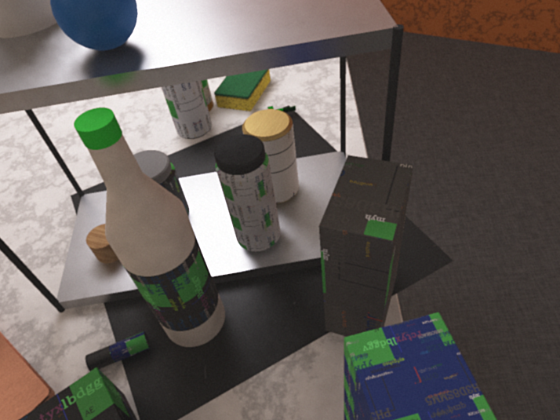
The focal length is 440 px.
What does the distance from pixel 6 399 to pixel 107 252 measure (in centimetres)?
19.8

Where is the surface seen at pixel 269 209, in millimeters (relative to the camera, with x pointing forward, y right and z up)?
(538, -13, 1)

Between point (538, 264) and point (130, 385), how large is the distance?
1.493 m

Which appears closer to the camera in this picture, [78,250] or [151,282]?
[151,282]

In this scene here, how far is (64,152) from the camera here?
2.668 feet

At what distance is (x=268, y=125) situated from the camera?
0.569m

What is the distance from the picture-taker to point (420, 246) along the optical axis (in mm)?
587

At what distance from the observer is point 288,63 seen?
36.8 centimetres

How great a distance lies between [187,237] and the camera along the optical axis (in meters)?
0.416

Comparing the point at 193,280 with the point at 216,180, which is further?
the point at 216,180

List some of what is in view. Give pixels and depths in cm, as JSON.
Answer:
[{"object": "can", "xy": [188, 109], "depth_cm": 75.0}, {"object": "battery", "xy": [118, 351], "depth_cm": 50.9}, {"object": "sponge", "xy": [241, 90], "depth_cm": 82.7}]

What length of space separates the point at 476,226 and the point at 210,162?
4.193ft

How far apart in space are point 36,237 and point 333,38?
55.3 centimetres

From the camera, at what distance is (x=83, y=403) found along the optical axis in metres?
0.414

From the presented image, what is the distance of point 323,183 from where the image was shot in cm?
66.1

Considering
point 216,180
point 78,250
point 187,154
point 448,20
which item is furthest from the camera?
point 448,20

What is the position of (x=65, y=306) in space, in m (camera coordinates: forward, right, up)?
(0.575, -0.280, -0.126)

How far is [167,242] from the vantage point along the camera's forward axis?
39.3 centimetres
